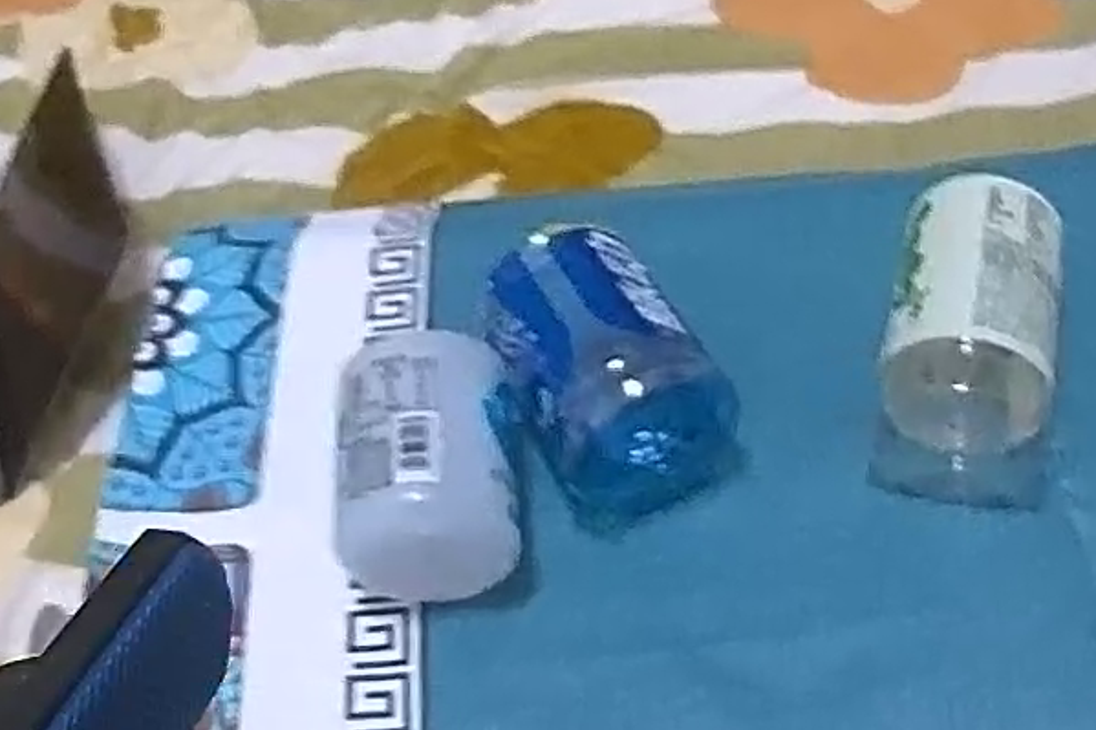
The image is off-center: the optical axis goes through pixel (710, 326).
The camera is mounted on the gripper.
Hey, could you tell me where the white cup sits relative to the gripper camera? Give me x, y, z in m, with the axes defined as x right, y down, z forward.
-0.086, 0.074, 0.332
